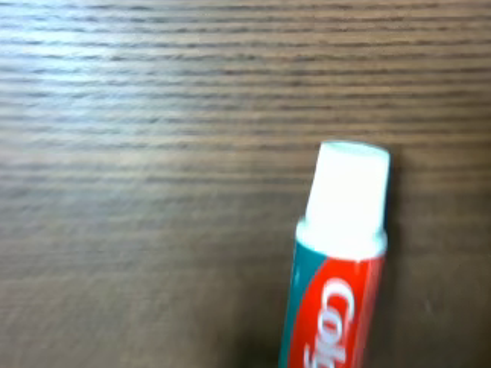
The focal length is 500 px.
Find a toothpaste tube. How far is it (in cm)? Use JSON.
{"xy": [339, 250], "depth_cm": 11.0}
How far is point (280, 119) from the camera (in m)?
0.123
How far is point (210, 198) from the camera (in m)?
0.128
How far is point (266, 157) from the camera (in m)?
0.126
